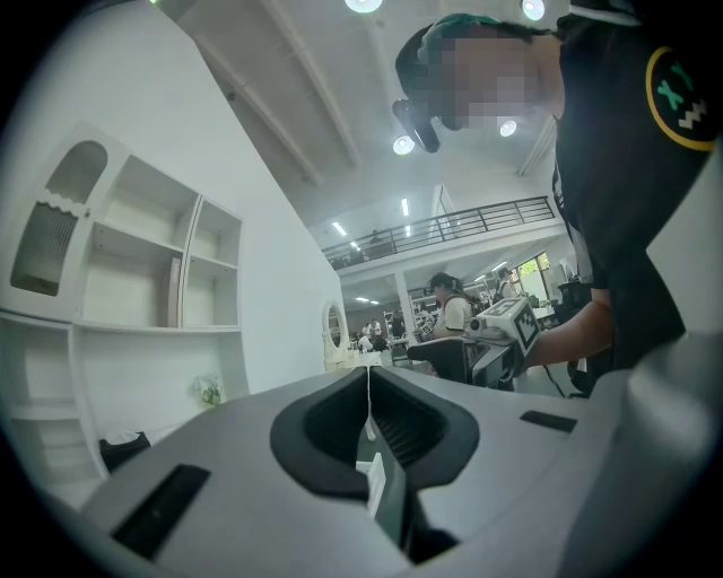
**Question:** What's the range from the camera to the spot at pixel <221, 167> (feet)?
**Answer:** approximately 3.1 ft

**Question:** What's the range from the camera to the spot at pixel <504, 242> (feet)?
**Answer:** approximately 11.3 ft

**Question:** What's the range from the camera to the spot at pixel <392, 181> (feet)?
**Answer:** approximately 12.4 ft

**Question:** What's the range from the camera to the spot at pixel <318, 365> (feet)?
**Answer:** approximately 5.8 ft

